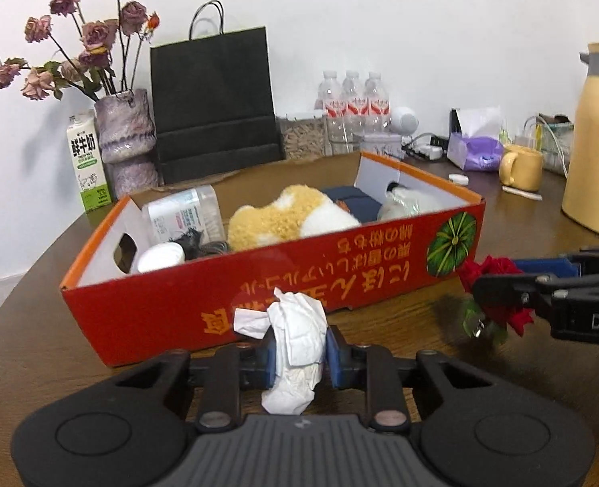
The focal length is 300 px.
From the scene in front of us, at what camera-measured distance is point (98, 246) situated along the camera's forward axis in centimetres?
21.2

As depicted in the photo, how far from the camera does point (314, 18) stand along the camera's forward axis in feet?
1.976

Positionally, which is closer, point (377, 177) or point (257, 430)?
point (257, 430)

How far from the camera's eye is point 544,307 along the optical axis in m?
0.109

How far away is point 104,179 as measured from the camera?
578 mm

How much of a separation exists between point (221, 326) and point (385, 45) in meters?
0.816

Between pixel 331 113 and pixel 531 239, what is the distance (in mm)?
520

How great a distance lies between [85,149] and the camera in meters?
0.529

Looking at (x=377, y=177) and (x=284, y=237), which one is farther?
(x=377, y=177)

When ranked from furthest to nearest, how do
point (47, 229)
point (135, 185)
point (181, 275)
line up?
point (47, 229) → point (135, 185) → point (181, 275)

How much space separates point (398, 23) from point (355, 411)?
89.9 centimetres

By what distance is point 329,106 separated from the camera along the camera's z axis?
663 millimetres

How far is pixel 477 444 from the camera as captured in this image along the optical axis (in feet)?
0.139

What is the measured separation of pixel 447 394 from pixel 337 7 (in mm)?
846

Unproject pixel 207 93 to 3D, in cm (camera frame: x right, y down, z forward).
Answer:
(-19.0, -31.3, 54.7)

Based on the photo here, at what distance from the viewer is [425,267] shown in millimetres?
226

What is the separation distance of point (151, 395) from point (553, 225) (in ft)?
1.661

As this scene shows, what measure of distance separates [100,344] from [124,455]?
165mm

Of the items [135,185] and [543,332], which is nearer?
[543,332]

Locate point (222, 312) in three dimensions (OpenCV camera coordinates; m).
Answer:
(-0.049, 0.043, 0.183)

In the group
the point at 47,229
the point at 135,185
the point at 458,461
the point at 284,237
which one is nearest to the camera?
the point at 458,461

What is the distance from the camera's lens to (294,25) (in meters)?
0.602

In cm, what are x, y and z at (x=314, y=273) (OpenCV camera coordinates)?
(1.0, 1.9, 19.2)
